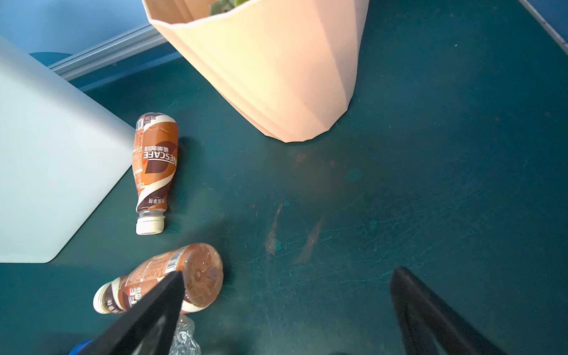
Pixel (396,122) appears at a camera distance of 253mm.
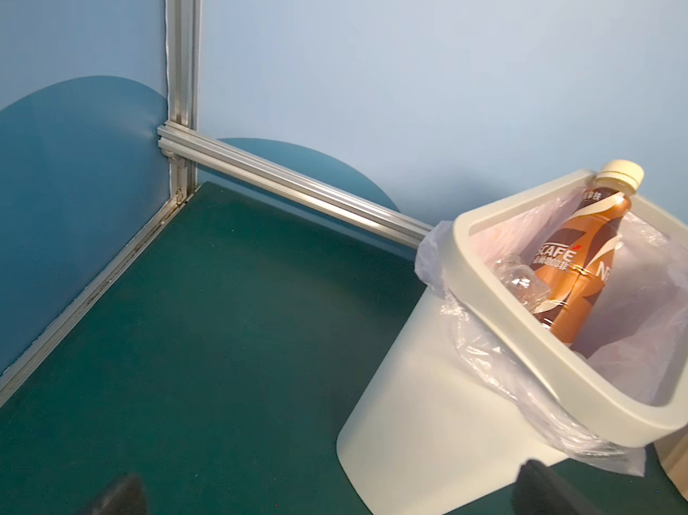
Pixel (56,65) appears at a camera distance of 318mm.
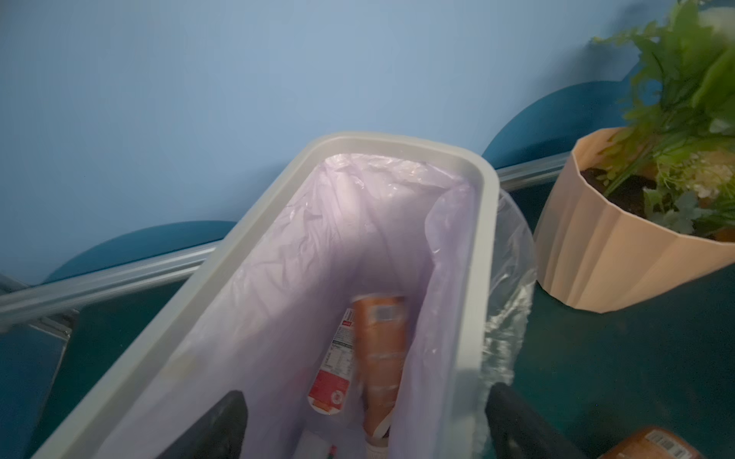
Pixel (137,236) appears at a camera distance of 358mm.
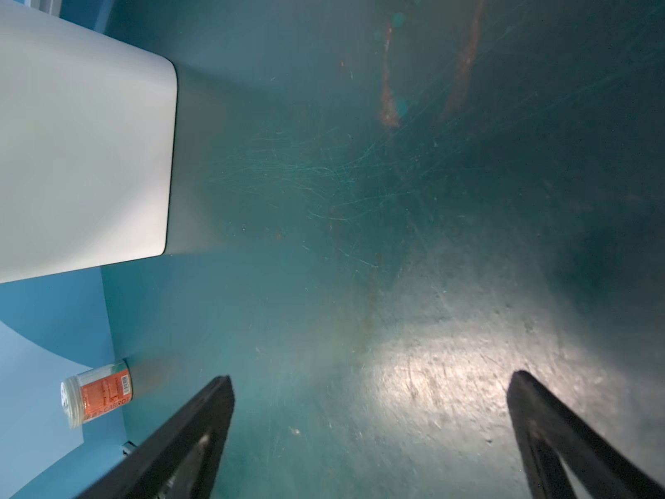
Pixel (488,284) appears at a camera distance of 136mm.
